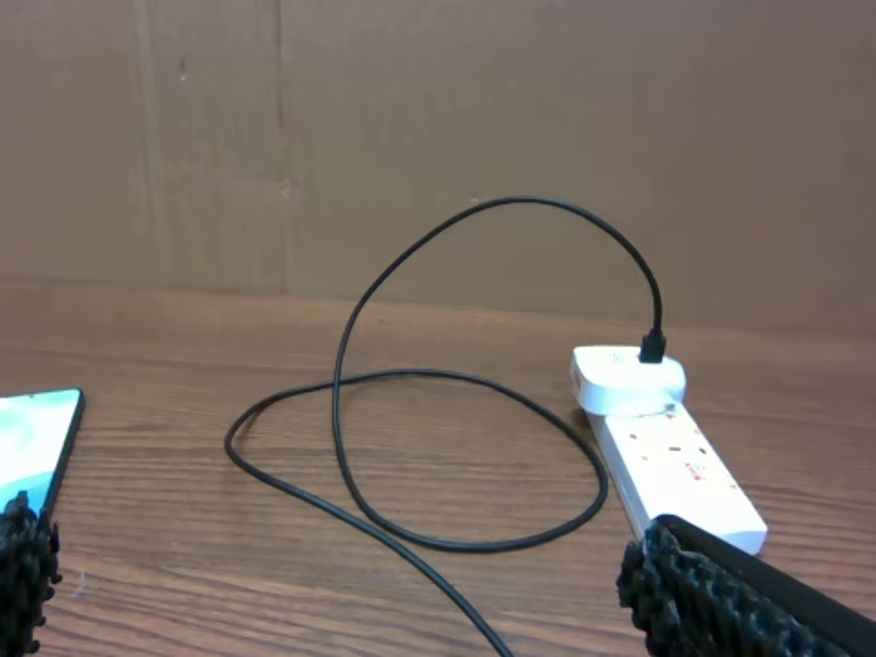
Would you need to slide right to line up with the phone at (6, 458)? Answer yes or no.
No.
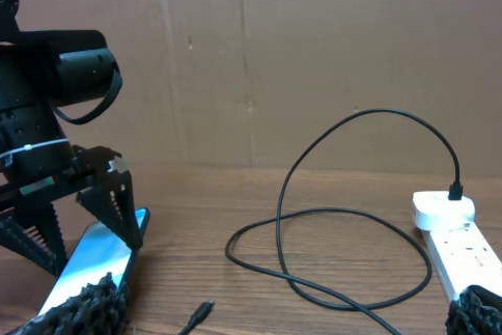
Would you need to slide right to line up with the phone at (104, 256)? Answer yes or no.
No.
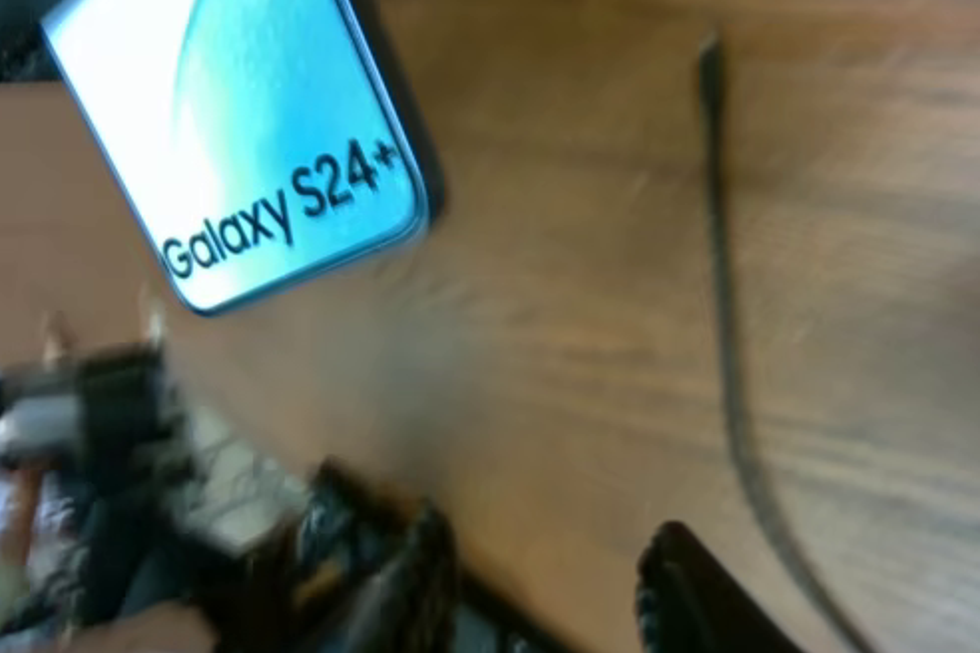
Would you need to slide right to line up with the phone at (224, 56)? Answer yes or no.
No.
